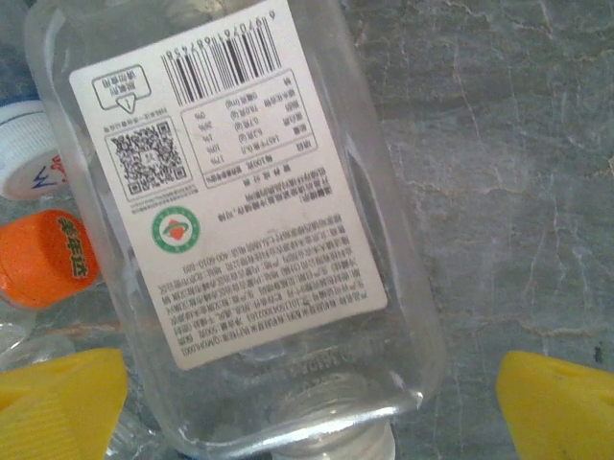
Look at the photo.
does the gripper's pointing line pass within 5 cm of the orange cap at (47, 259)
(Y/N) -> N.
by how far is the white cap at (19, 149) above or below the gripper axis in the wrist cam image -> Viewed through the wrist-mounted camera, the white cap at (19, 149) is displaced vertically from the gripper's boresight by 4.5 cm up.
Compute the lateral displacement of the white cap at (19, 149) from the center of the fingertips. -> To line the gripper up with the white cap at (19, 149), it needs to move 8.8 cm left.
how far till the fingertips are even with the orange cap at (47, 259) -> The remaining forward travel before the fingers are even with the orange cap at (47, 259) is 3.1 cm.
